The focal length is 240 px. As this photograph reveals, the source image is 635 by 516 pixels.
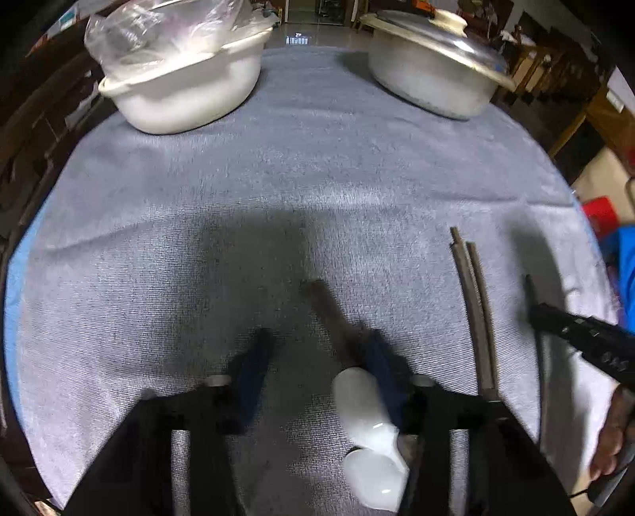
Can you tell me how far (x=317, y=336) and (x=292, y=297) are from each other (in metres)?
0.03

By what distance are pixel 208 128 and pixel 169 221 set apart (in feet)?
0.37

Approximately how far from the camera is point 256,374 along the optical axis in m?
0.09

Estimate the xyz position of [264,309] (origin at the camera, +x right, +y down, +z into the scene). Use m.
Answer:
(-0.030, 0.022, 0.138)

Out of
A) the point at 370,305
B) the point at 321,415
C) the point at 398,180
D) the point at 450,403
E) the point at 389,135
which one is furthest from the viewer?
the point at 389,135

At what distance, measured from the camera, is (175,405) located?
61 millimetres

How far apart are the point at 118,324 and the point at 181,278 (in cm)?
6.0

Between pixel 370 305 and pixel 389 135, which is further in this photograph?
pixel 389 135

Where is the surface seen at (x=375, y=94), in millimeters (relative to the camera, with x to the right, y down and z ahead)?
(75, -226, 243)

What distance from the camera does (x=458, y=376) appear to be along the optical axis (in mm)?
132

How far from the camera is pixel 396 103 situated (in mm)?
240

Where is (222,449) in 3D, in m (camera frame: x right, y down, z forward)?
(-0.024, 0.045, 0.047)

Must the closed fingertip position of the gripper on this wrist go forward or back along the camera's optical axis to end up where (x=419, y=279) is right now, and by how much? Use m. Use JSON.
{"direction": "forward", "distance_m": 0.023}

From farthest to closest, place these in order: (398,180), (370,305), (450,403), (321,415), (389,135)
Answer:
(389,135) > (398,180) > (370,305) > (321,415) > (450,403)

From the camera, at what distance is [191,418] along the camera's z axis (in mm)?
55

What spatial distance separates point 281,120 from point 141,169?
14.3 cm

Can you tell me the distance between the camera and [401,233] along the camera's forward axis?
6.52 inches

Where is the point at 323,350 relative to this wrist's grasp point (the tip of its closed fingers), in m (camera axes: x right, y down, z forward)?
(0.004, 0.009, 0.002)

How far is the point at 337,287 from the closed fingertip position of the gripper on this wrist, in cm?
3.3

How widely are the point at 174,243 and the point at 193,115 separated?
0.482 ft

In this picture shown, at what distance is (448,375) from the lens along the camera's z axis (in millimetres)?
132

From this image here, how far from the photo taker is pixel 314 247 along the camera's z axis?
0.509 feet

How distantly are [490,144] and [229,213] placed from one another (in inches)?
13.44

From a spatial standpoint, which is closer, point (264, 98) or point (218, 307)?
point (218, 307)

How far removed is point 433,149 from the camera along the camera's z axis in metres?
0.21

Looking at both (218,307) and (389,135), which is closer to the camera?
(218,307)

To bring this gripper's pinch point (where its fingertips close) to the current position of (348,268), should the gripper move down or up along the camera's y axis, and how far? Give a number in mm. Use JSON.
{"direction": "up", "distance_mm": 37}
